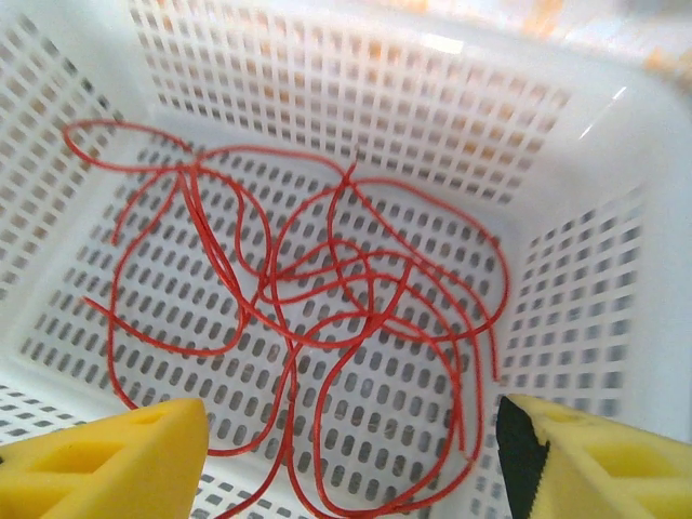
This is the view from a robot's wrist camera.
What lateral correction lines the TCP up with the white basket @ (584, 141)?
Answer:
Roughly 11.6cm to the right for the white basket @ (584, 141).
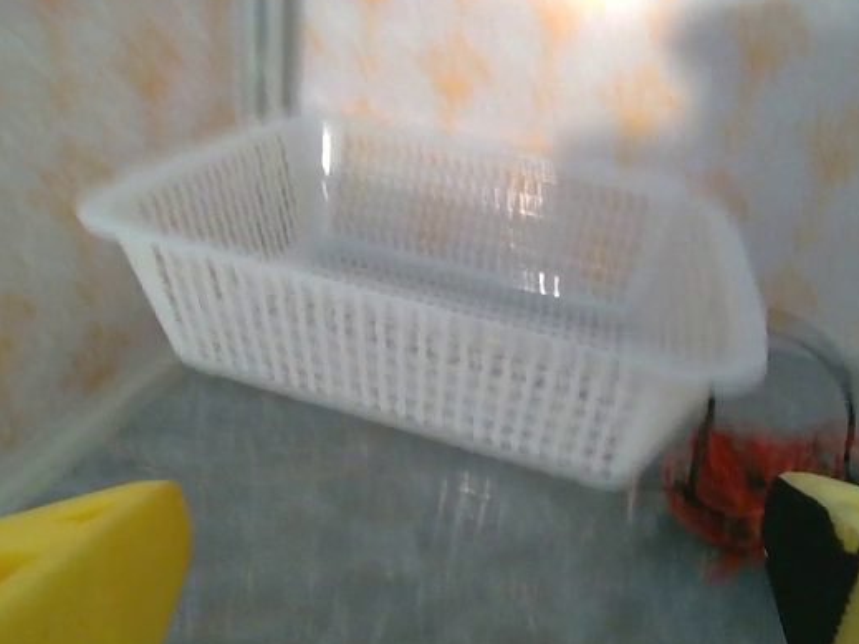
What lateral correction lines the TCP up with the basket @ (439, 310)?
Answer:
Roughly 1.5cm to the left for the basket @ (439, 310).
